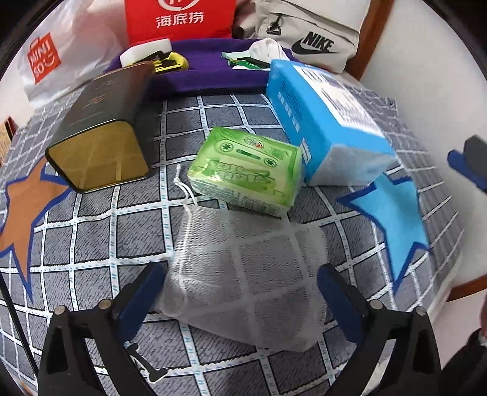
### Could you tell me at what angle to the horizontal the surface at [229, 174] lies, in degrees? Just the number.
20

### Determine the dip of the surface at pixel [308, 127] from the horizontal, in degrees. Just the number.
85

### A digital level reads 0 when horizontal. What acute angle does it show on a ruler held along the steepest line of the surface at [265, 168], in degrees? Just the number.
4

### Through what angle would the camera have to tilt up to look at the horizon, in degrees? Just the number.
59

